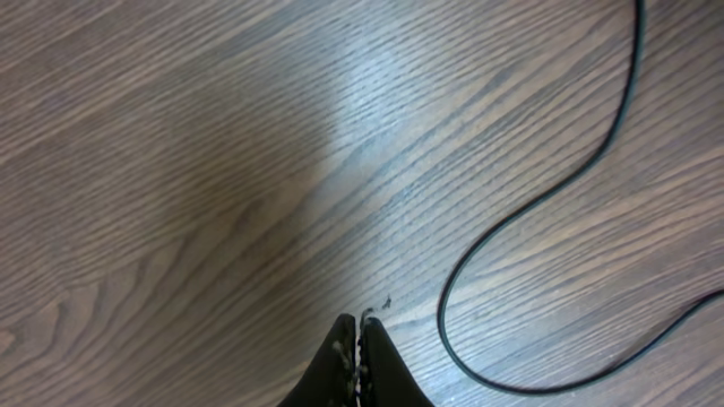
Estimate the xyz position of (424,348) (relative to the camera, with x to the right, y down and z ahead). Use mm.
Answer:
(45, 107, 271)

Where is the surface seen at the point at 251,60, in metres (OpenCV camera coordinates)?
(-0.068, -0.087, 0.222)

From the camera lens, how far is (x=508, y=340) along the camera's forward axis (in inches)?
10.86

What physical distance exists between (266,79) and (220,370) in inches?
7.97

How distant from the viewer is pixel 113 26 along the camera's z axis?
0.697 ft

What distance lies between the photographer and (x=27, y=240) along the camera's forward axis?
0.232 metres

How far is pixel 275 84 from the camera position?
0.742ft

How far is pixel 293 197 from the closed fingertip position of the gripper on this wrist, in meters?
0.157

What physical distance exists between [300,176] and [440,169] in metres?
0.093

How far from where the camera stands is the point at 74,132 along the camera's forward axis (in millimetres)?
222

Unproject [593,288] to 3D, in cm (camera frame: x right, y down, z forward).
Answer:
(17.2, 6.4, 27.4)

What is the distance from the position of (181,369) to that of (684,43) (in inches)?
16.10

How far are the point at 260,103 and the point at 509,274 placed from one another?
0.207 meters

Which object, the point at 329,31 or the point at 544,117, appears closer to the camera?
the point at 329,31

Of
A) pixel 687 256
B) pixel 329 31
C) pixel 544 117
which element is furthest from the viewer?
pixel 687 256

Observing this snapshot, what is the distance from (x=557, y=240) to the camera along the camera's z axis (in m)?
0.263

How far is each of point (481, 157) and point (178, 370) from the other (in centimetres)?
25.7

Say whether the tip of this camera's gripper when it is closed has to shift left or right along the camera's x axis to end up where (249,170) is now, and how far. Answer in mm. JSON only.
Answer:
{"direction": "left", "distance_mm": 72}

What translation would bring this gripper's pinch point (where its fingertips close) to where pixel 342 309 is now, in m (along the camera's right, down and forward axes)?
(-0.014, 0.040, 0.164)

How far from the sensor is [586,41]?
237 mm

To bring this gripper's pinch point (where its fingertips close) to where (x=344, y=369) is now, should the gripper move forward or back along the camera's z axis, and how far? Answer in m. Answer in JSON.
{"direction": "back", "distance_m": 0.028}

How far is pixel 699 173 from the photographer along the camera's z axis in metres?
0.262

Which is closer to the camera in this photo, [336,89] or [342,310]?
[336,89]

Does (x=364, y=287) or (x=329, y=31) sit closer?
(x=329, y=31)

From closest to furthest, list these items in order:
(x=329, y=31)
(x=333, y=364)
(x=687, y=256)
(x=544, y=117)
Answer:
1. (x=333, y=364)
2. (x=329, y=31)
3. (x=544, y=117)
4. (x=687, y=256)

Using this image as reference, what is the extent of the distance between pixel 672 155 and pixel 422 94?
0.186m

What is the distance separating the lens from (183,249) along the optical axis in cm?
24.1
